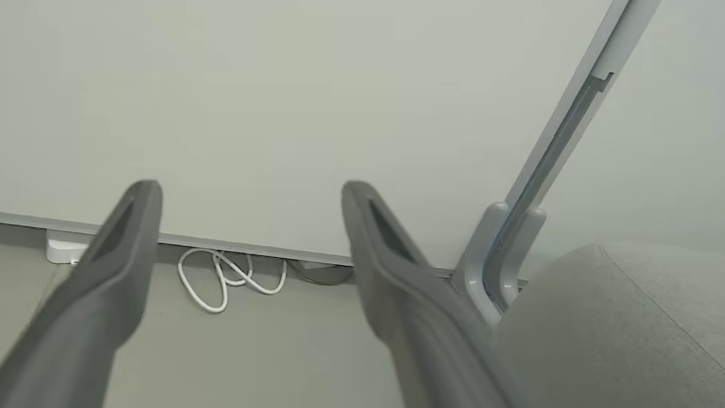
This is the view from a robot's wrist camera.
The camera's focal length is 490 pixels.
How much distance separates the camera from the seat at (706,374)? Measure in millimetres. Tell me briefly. I'd estimate 507 mm.
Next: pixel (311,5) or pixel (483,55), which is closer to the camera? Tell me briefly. Should be pixel (311,5).
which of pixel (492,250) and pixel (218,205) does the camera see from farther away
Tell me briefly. Farther: pixel (492,250)
